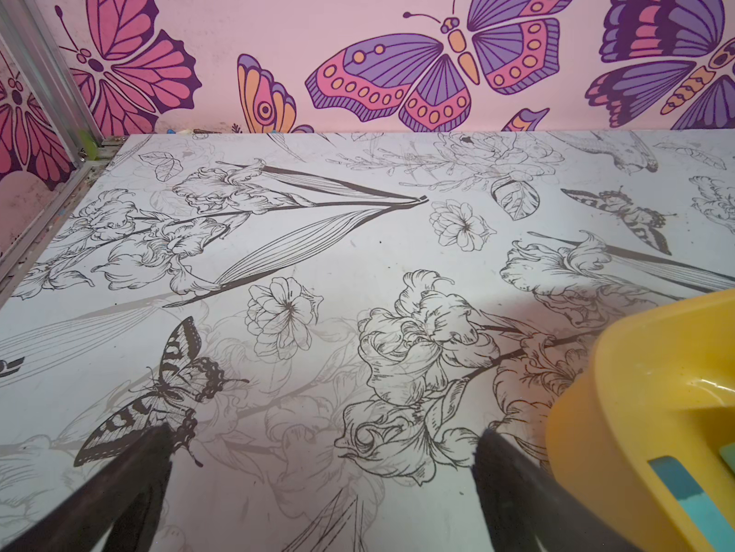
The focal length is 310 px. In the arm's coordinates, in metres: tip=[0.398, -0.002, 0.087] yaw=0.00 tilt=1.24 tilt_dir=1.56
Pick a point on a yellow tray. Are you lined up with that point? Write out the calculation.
Yellow tray: pixel (676, 392)
Going straight down, the gripper lands at: (330, 502)
Offset right in the picture: about 0.205 m
Offset up in the picture: about 0.047 m
Picture right, in the arm's axes = (cos(yaw), sin(yaw)) = (cos(0.00), sin(0.00)) = (1.000, 0.000)
Picture up, in the arm's axes = (-sin(yaw), cos(yaw)) = (0.000, 1.000)
Move = offset right * picture right + offset up * picture up = 0.205 * (1.000, 0.000) + 0.047 * (0.000, 1.000) = (0.205, 0.047) m
New position = tip + move = (0.398, -0.002) + (0.205, 0.047) = (0.603, 0.045) m
Length of the move = sqrt(0.205^2 + 0.047^2) = 0.210 m
Lined up (within 0.02 m)? 0.210 >= 0.02, so no
